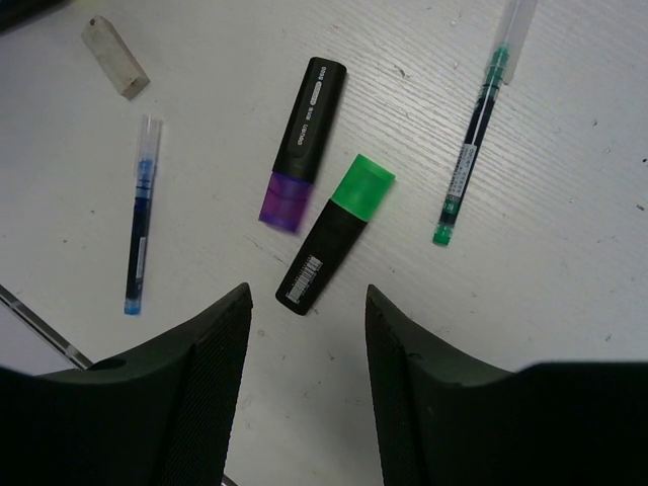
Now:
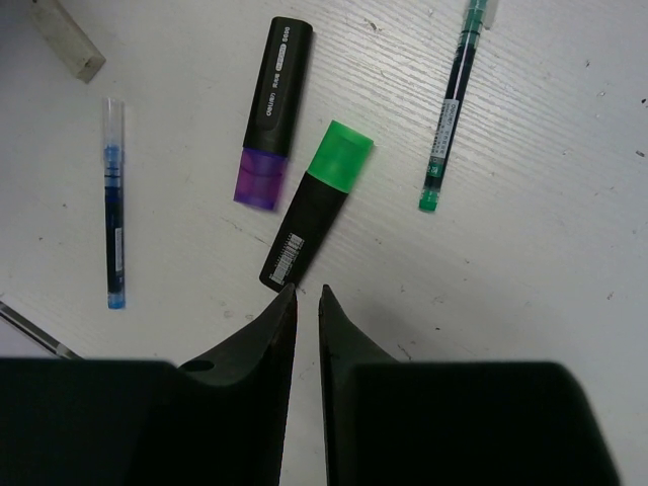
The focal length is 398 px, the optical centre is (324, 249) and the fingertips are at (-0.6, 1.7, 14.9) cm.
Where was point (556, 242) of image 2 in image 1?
[559, 283]
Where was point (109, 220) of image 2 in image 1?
[135, 228]
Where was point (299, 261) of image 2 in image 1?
[315, 282]
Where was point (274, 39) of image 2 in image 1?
[311, 77]
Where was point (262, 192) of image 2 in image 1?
[286, 215]
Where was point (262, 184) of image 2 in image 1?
[287, 207]
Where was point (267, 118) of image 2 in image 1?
[298, 147]
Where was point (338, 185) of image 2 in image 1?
[358, 213]
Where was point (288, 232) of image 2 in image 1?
[307, 254]
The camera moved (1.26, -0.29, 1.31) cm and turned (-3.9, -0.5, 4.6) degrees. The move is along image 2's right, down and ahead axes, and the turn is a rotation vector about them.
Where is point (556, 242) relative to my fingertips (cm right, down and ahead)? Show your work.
Match in image 1: (559, 283)
Lens distortion: small
Corrected for the turn = (559, 283) rotated by (3.9, 0.5, -4.6) degrees = (564, 237)
Parallax in x = 564 - 556 = 8 px, too small to triangulate
Depth by eye ≈ 21.1 cm
Right of the camera ≈ 12.5 cm
Down from the camera ≈ -0.4 cm
From the fingertips = (right, down, depth) - fingertips = (12.5, -0.4, 21.1) - (-0.6, 1.7, 14.9) = (13.1, -2.1, 6.2) cm
Between the fingers? no
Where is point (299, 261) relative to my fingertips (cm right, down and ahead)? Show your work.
Match in image 1: (315, 282)
Lens distortion: small
Corrected for the turn = (315, 282) rotated by (3.9, 0.5, -4.6) degrees = (320, 255)
Parallax in x = 320 - 299 = 21 px
Pixels from centre = 320 - 324 = -4 px
Depth = (focal length * move right - pixels from centre * move ahead) / parallax = (398 * 1.26 - (-4) * 1.31) / 21 = (501.48 - (-5.24)) / 21 = 506.72 / 21 = 24.1 cm
Right of the camera = (x - centre x) * depth / focal length = (299 - 324) * 24.1 / 398 = -1.5 cm
Down from the camera = (y - centre y) * depth / focal length = (261 - 249) * 24.1 / 398 = 0.7 cm
From the fingertips = (right, down, depth) - fingertips = (-1.5, 0.7, 24.1) - (-0.6, 1.7, 14.9) = (-0.9, -1.0, 9.2) cm
Between the fingers? no
